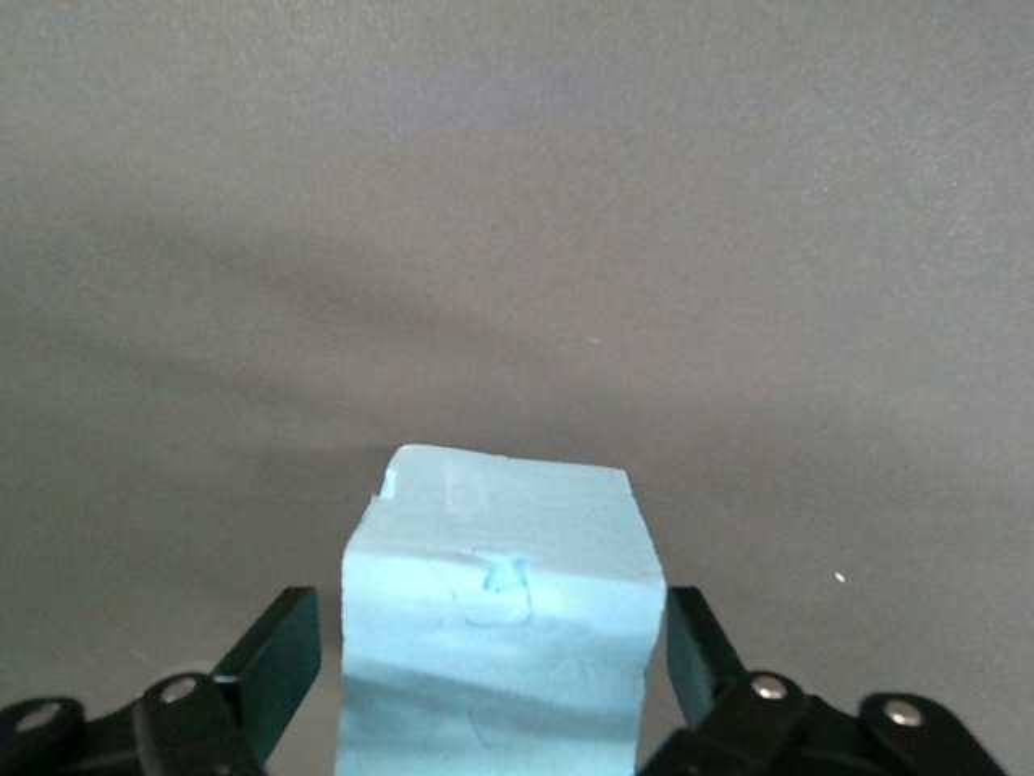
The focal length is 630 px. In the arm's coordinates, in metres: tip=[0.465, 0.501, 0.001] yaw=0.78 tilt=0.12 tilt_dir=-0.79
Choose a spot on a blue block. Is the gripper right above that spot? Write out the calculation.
Blue block: pixel (503, 621)
Spot straight below the gripper: (480, 618)
Gap right in the picture ≈ 0.007 m
Gap up in the picture ≈ 0.025 m
Picture right, in the arm's axes = (cos(yaw), sin(yaw)) = (cos(0.78), sin(0.78)) = (0.711, 0.703)
Picture up, in the arm's axes = (-sin(yaw), cos(yaw)) = (-0.703, 0.711)
Move = gap right × picture right + gap up × picture up = 0.007 × (0.711, 0.703) + 0.025 × (-0.703, 0.711) = (-0.013, 0.023) m
New position = tip + move = (0.465, 0.501) + (-0.013, 0.023) = (0.452, 0.524) m
Length of the move = √((-0.013)² + 0.023²) = 0.026 m
Lined up (within 0.02 m)? 0.026 ≥ 0.02, so no
